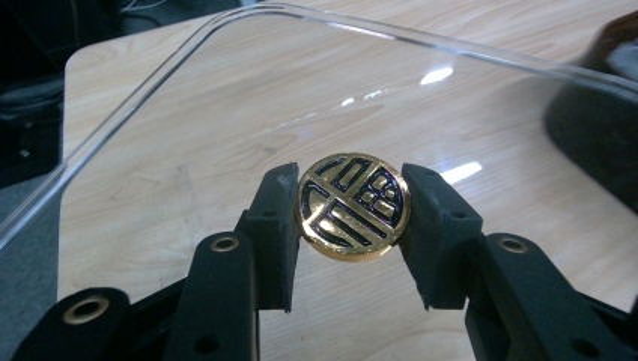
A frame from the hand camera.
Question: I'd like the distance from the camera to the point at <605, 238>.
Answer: About 7.4in.

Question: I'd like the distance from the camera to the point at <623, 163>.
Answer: About 7.4in.

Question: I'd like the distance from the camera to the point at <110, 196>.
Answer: About 8.6in.

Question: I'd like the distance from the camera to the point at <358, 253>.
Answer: About 3.4in.

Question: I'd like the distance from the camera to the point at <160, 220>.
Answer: About 8.1in.

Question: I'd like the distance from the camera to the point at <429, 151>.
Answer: About 9.0in.

